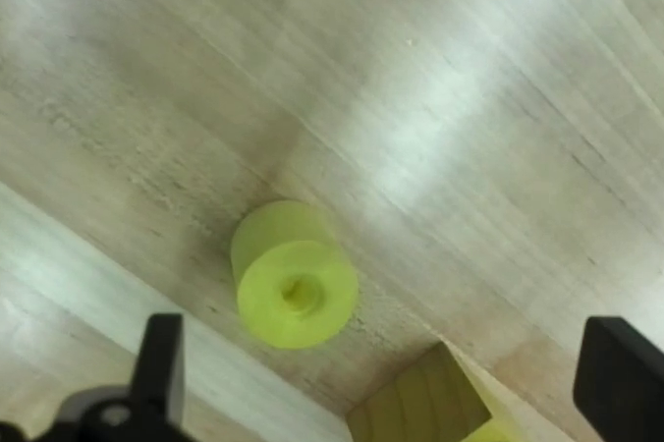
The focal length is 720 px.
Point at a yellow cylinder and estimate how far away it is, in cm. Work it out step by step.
Pixel: (296, 282)
Edge pixels: (285, 200), (305, 347)
Apparent span = √((305 − 285)² + (347 − 200)²) = 148 px
Real span ≈ 4.9 cm
Distance from the camera = focal length × real span / apparent span = 720 × 4.9 / 148 = 23.8 cm
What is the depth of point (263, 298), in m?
0.219
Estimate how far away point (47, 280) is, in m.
0.252
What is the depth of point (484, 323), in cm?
27.6
